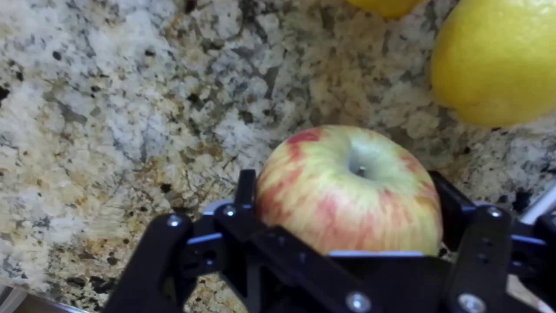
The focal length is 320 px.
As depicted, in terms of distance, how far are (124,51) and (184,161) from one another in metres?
0.068

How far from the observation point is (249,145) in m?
0.187

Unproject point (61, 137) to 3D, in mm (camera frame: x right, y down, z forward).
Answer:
(-128, -12, 186)

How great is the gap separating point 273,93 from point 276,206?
0.239ft

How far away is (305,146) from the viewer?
0.141 m

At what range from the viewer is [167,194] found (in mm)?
201

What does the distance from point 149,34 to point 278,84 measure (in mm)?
70

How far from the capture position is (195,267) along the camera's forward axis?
11.4cm

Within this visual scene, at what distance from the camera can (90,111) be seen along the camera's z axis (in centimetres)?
17.9

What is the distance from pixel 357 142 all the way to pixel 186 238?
3.50 inches

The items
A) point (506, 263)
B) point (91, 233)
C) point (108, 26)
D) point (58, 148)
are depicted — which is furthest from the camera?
point (91, 233)

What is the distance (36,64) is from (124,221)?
0.338ft

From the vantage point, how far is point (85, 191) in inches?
7.90

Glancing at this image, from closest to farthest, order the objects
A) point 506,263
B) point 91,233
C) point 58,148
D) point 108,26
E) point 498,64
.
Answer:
point 506,263
point 498,64
point 108,26
point 58,148
point 91,233

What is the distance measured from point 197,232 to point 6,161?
0.159m

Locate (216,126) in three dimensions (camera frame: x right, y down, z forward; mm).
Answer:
(-36, -18, 183)

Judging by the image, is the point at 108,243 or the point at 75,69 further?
the point at 108,243

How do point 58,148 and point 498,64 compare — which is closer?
point 498,64

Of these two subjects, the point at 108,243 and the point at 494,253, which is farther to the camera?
the point at 108,243

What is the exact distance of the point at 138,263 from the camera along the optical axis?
0.089 meters

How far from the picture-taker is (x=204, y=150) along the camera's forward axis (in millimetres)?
189

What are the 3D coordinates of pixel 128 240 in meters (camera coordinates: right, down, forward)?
(-0.103, 0.056, 0.216)

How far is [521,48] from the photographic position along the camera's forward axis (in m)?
0.113
